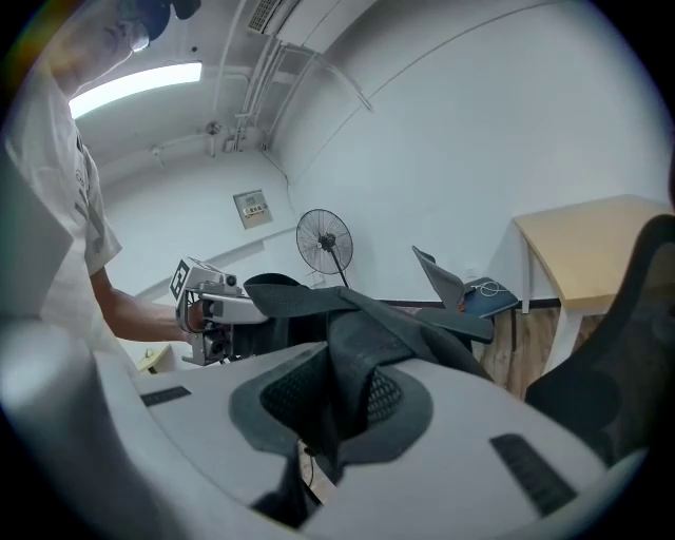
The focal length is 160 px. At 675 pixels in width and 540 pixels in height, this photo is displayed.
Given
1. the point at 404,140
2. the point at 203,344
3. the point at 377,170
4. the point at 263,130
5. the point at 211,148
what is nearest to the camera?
the point at 203,344

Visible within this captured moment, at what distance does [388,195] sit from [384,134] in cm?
55.3

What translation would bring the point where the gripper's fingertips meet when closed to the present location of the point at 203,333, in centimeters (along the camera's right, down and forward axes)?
(-18.1, 4.2, 6.5)

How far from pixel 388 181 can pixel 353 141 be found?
22.15 inches

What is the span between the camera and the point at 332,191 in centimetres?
182.6

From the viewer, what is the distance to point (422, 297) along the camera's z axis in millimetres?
1555

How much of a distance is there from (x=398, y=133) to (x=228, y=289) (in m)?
1.547

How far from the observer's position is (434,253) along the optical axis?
1.294 metres

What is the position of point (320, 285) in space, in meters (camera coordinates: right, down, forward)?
(-0.312, 0.332, 2.612)

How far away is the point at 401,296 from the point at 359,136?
1.750 metres

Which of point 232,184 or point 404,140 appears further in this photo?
point 232,184

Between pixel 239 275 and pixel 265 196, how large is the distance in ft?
4.103

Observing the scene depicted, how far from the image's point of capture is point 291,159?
2096mm

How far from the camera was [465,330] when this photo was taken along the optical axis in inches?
13.51

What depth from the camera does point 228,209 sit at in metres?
1.898

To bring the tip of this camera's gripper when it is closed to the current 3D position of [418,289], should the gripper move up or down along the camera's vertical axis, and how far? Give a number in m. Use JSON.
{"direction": "down", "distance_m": 0.200}

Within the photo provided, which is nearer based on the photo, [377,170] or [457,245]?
[457,245]

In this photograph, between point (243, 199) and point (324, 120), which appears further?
point (243, 199)

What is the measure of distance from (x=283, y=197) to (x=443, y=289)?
2527 millimetres

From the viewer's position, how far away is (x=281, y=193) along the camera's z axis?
2.385m

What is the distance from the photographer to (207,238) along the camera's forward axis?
5.616 feet

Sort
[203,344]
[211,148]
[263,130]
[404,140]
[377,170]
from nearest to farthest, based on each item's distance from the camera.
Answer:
[203,344]
[404,140]
[377,170]
[211,148]
[263,130]

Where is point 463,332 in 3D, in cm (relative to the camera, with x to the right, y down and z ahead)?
(33.2, 18.0, 34.3)

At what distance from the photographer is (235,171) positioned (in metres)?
1.967

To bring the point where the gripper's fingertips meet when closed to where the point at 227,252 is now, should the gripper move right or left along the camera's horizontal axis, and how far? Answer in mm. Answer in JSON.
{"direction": "left", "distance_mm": 1479}

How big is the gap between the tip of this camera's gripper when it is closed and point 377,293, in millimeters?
1994

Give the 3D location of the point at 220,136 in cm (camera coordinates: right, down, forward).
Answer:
(-163.8, -178.9, 154.2)
